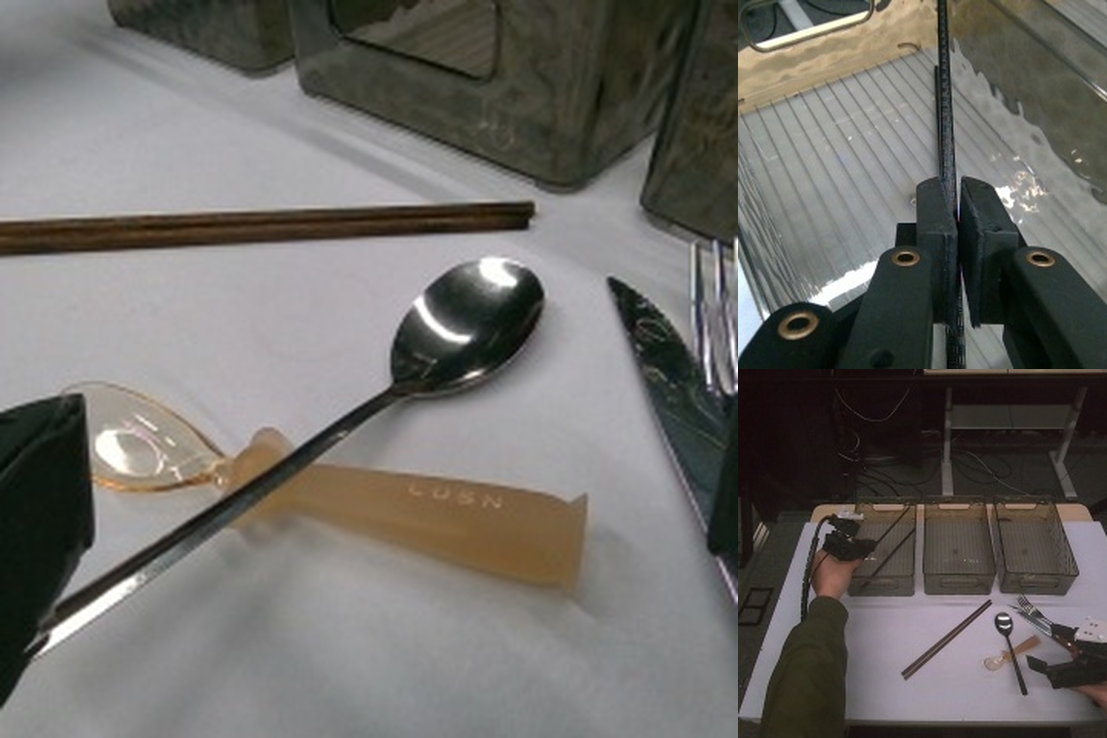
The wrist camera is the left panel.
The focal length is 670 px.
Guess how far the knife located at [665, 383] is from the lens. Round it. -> 7 inches
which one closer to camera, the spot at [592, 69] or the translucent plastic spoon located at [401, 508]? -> the translucent plastic spoon located at [401, 508]
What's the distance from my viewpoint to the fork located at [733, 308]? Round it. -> 7 inches
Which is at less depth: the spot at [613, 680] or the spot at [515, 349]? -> the spot at [613, 680]
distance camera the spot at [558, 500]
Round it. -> 5 inches
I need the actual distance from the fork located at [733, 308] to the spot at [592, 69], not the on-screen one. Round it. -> 3 inches
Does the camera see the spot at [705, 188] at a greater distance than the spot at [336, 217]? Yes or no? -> no
